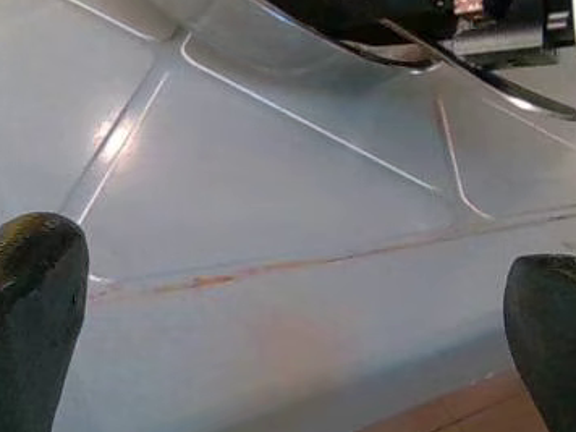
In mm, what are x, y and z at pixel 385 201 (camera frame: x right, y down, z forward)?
(29, -4, 200)

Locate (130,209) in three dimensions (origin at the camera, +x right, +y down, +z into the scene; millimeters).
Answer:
(-37, -2, 151)

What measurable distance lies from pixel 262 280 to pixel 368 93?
0.119 m

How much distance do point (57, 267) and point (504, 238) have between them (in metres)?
0.163

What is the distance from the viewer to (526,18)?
19.4cm

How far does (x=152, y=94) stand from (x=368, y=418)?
10.8cm

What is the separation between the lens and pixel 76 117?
16.9 centimetres

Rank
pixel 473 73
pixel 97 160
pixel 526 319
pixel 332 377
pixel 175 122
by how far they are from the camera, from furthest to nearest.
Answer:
1. pixel 473 73
2. pixel 175 122
3. pixel 97 160
4. pixel 332 377
5. pixel 526 319

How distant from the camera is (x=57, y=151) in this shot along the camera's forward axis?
6.12 inches

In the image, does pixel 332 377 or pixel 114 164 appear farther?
pixel 114 164

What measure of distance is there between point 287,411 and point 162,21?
0.485ft

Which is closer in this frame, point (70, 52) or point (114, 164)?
point (114, 164)

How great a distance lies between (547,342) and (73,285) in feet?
0.220

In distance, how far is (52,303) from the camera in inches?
3.26

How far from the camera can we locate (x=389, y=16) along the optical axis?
0.210 metres

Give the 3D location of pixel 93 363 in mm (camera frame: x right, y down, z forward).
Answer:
(-35, 27, 117)

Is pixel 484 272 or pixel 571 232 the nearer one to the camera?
pixel 484 272

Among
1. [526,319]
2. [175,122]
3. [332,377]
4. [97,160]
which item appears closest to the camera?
[526,319]

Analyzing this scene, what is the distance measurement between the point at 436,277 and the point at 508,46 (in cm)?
7.6

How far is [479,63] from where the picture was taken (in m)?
0.221

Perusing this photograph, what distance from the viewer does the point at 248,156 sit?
188 mm

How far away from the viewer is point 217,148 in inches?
7.28

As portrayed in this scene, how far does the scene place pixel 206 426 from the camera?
0.117 meters
